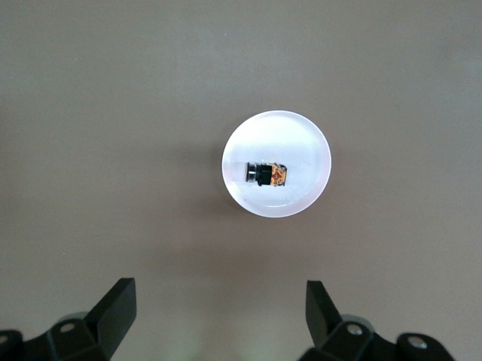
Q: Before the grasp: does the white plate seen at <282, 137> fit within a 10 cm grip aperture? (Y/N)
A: N
